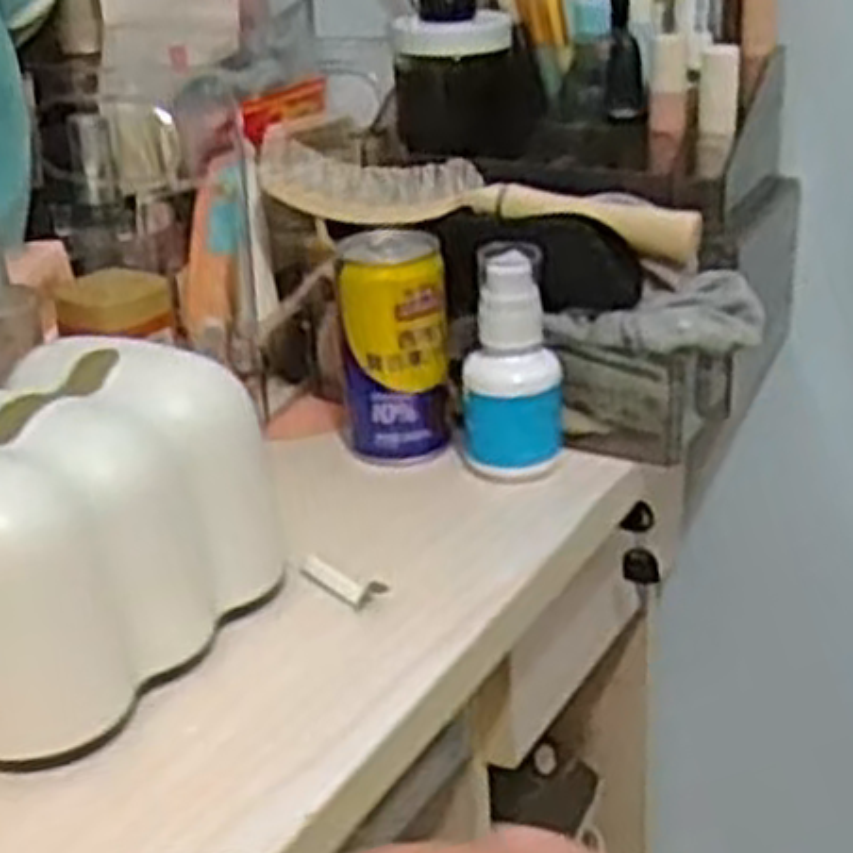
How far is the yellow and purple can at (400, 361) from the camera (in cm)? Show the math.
Opposite edges: (385, 228), (401, 464)
Actual size ≈ 12.7 cm
Size in pixels = √((401 − 385)² + (464 − 228)²) = 237 px
Focal length ≈ 1410 px
Distance = focal length × actual size / size in pixels = 1410 × 12.7 / 237 = 75.6 cm
